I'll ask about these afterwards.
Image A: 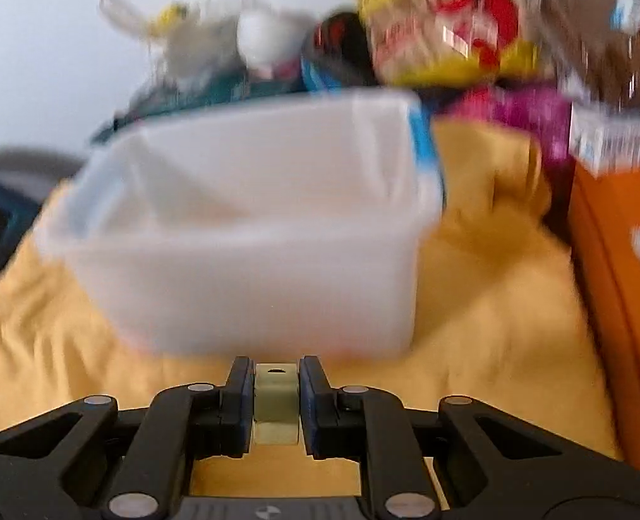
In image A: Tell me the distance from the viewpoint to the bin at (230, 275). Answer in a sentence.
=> The depth is 28.8 cm.
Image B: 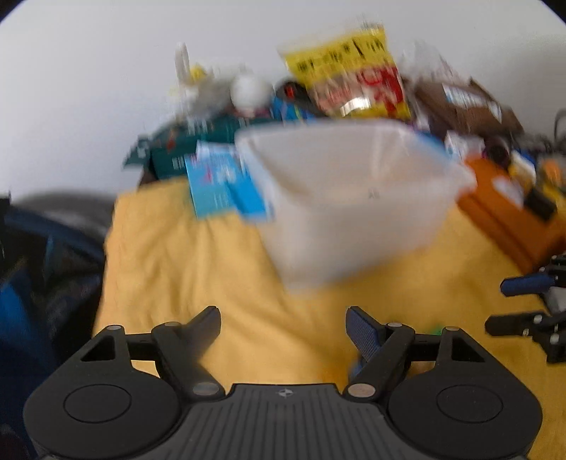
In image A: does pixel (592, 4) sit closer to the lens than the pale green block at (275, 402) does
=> no
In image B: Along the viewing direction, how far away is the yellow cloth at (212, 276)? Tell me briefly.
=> About 31.9 cm from the camera.
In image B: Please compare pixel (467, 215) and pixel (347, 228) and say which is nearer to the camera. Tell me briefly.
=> Looks like pixel (347, 228).
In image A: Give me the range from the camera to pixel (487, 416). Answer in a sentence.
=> Its depth is about 8.4 cm.
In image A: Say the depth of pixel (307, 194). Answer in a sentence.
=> The depth is 43.6 cm.
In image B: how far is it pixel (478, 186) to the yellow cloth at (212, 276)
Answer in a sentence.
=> The distance is about 49.1 cm.
